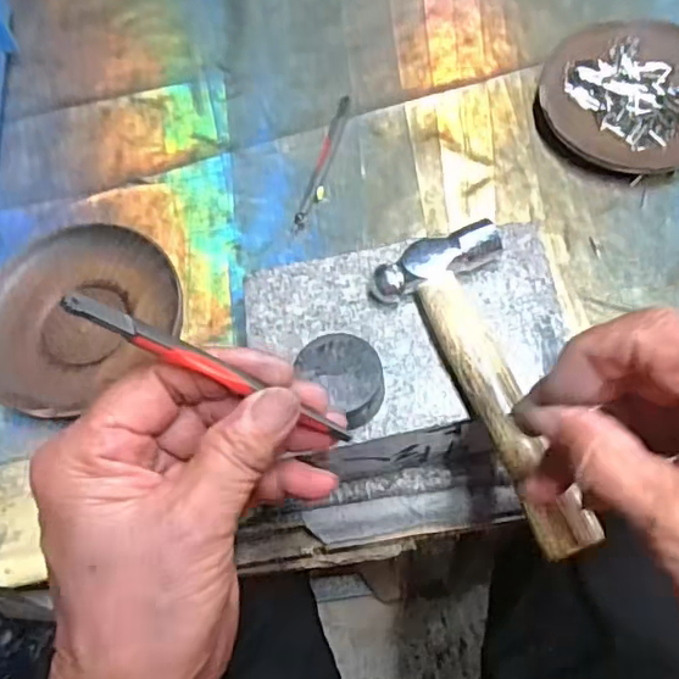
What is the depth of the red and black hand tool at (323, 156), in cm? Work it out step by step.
Opposite edges: (349, 97), (297, 233)
True size across the view ≈ 9.0 cm
Size in the image = √((349 − 297)² + (233 − 97)²) = 146 px
Focal length ≈ 680 px
Depth = focal length × true size ÷ size in the image = 680 × 9.0 ÷ 146 = 41.9 cm
